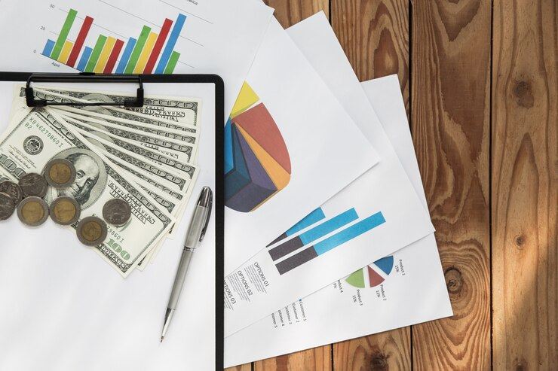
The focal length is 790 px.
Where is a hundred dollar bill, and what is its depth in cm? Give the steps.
Pixel: (114, 110)
Edge pixels: (20, 89), (195, 129)
Span in pixels = √((195 − 20)² + (129 − 89)²) = 180 px
Real span ≈ 15.4 cm
Depth = focal length × real span ÷ span in pixels = 790 × 15.4 ÷ 180 = 67.6 cm
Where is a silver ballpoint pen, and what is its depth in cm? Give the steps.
Pixel: (188, 250)
Edge pixels: (160, 342), (209, 188)
Span in pixels = √((209 − 160)² + (342 − 188)²) = 162 px
Real span ≈ 13.8 cm
Depth = focal length × real span ÷ span in pixels = 790 × 13.8 ÷ 162 = 67.3 cm
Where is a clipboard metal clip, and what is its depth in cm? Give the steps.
Pixel: (82, 80)
Edge pixels: (25, 87), (142, 87)
Span in pixels = 142 − 25 = 117 px
Real span ≈ 9.9 cm
Depth = focal length × real span ÷ span in pixels = 790 × 9.9 ÷ 117 = 66.8 cm
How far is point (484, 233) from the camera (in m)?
0.73
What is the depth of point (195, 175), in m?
0.68
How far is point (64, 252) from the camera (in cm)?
66.9
